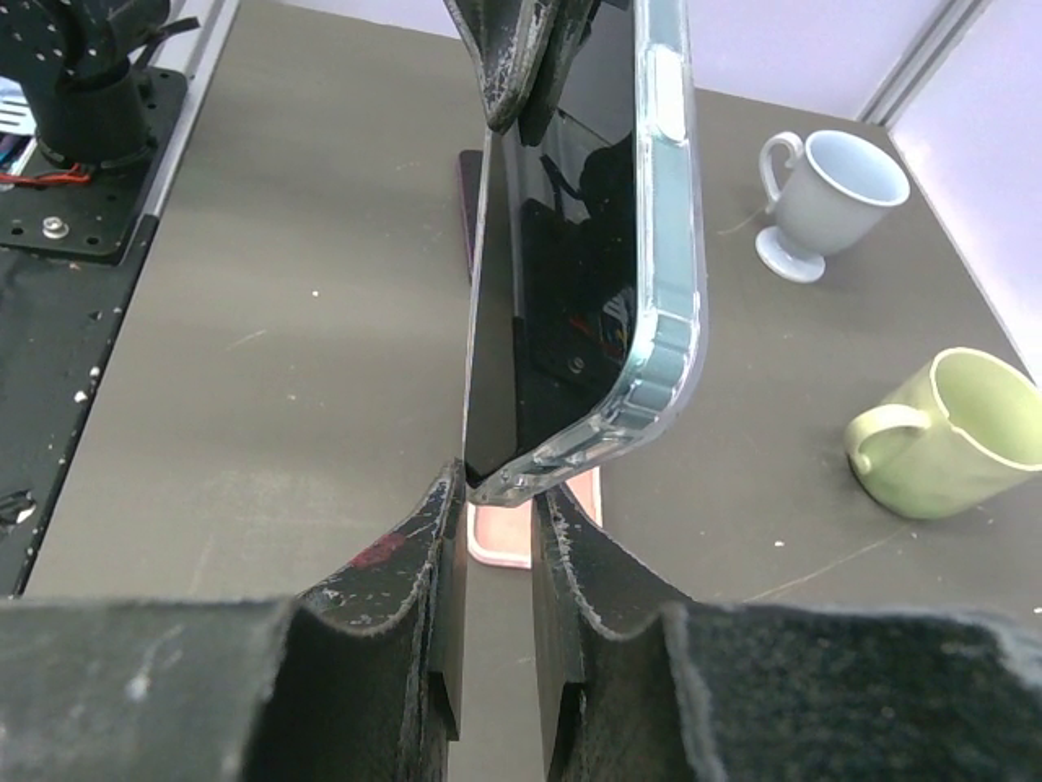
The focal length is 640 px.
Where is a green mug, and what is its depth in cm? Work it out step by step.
Location: (953, 439)
Edge pixels: (877, 500), (1030, 381)
Apparent span = √((1030 - 877)² + (500 - 381)²) = 194 px
True span ≈ 11.8 cm
Distance from the camera = focal length · true span / apparent span = 640 · 11.8 / 194 = 38.9 cm
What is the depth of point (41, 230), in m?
0.383
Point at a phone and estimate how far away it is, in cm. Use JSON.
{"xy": [588, 297], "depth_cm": 10.3}
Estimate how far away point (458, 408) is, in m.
0.394
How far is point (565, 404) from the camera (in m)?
0.103
